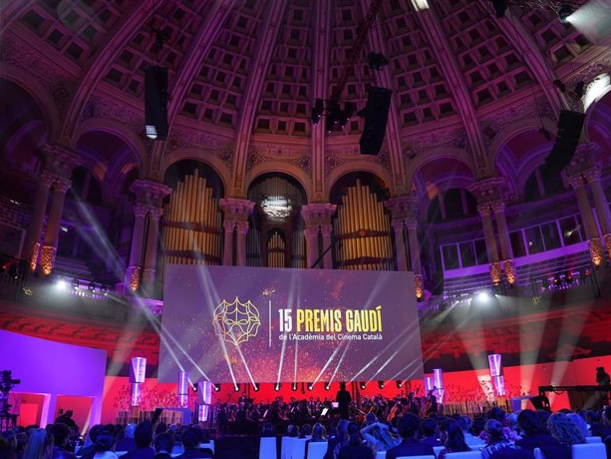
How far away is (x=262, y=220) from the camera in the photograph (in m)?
23.2

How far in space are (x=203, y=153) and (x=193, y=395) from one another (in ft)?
34.5

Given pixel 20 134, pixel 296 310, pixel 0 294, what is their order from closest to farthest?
1. pixel 0 294
2. pixel 296 310
3. pixel 20 134

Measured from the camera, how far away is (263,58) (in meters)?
21.5

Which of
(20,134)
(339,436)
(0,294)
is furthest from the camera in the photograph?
(20,134)

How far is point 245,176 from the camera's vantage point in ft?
74.0

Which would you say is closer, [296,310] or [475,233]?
[296,310]

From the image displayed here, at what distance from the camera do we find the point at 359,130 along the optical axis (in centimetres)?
2351

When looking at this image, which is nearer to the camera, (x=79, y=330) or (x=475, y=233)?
(x=79, y=330)

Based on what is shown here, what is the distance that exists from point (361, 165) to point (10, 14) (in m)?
14.7

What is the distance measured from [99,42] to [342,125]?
9.80m

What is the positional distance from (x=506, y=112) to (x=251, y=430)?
16599mm

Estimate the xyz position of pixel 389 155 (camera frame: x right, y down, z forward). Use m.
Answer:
(3.97, -3.51, 23.23)

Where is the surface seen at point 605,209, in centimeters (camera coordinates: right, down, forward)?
(1116, -76, 1808)

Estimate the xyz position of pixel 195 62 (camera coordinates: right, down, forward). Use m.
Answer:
(-4.60, -7.02, 20.81)

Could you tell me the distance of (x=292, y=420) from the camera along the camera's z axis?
15012mm

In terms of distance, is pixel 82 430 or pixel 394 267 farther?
pixel 394 267

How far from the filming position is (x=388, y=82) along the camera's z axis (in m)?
22.2

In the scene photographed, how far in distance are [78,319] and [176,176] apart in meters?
8.27

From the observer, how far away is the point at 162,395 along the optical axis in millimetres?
17974

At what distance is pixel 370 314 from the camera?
17626mm

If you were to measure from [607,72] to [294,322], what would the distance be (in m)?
15.0

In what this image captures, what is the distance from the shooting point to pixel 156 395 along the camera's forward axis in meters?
18.0
